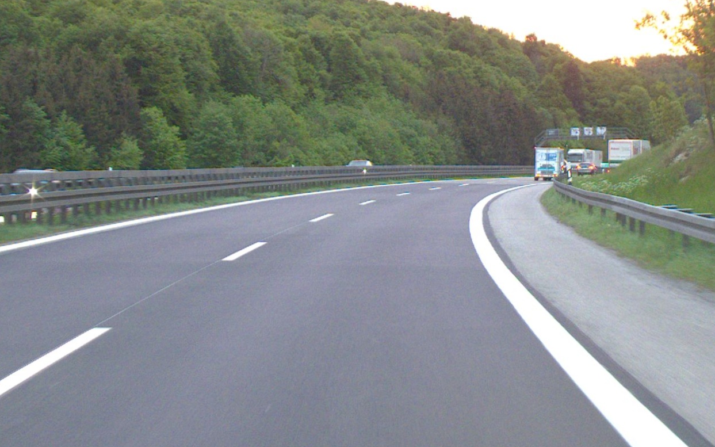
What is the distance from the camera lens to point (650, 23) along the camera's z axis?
5670cm

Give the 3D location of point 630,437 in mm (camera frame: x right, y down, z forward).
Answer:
(1531, 1194, 11087)

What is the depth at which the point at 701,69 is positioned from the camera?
6139 centimetres

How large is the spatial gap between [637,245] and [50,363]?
20.0 m

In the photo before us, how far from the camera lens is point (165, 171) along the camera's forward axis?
54.1 meters

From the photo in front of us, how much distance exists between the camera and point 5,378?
1364cm

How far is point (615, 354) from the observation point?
52.0 ft

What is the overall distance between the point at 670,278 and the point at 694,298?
3873 mm

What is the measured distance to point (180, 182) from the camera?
5798cm

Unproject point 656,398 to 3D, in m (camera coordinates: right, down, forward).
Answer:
(1.97, 1.14, 12.98)

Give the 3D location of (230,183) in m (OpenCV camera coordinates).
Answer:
(-4.16, -1.31, 64.87)

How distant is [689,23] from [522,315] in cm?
3843

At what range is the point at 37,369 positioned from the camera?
14063 millimetres

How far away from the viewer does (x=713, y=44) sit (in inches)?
2377

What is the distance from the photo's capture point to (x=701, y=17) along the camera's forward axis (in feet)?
185
